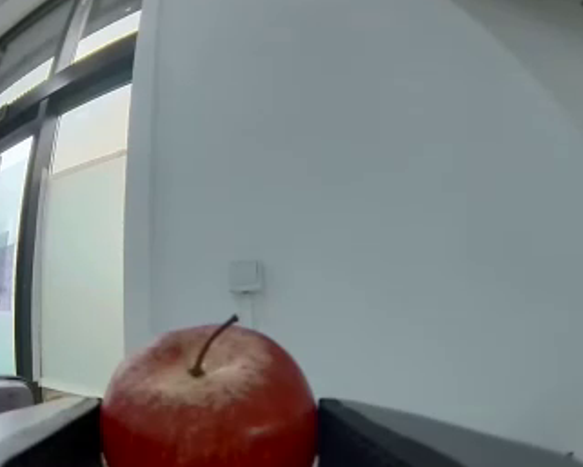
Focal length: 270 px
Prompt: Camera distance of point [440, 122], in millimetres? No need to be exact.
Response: about 741 millimetres

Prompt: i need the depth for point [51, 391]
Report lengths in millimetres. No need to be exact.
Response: about 874 millimetres

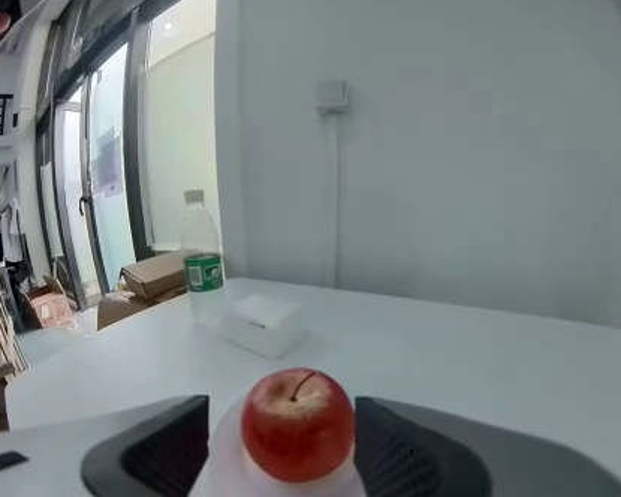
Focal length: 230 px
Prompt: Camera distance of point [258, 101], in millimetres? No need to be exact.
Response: about 607 millimetres

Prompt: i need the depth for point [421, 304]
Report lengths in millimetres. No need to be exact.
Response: about 455 millimetres

